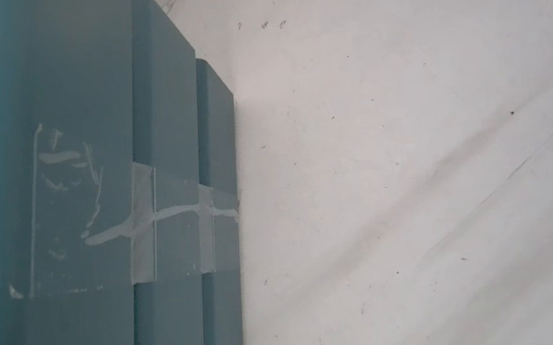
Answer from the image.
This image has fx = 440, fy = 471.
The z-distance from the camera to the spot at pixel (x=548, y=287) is 28.3 centimeters.
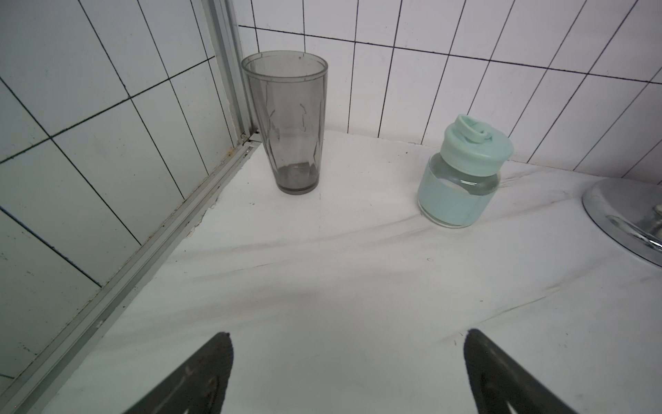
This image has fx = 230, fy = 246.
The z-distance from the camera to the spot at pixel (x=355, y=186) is 31.1 centimeters.
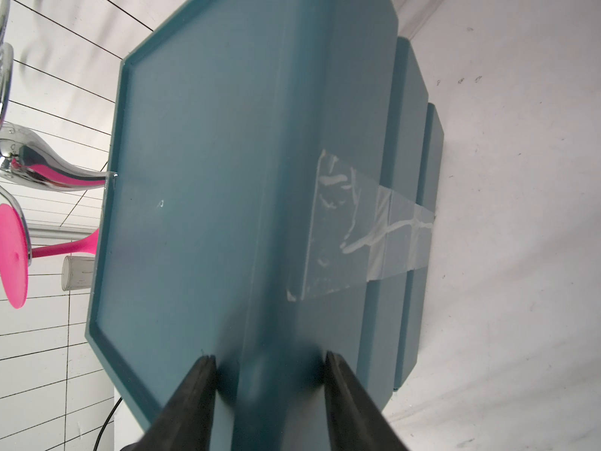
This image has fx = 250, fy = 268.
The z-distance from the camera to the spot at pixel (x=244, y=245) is 9.4 centimeters.
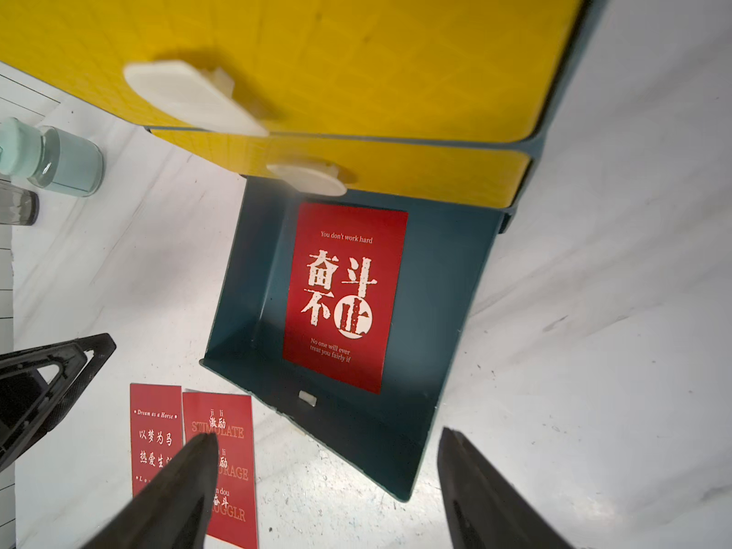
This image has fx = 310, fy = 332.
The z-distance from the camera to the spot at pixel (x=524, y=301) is 23.1 centimeters.
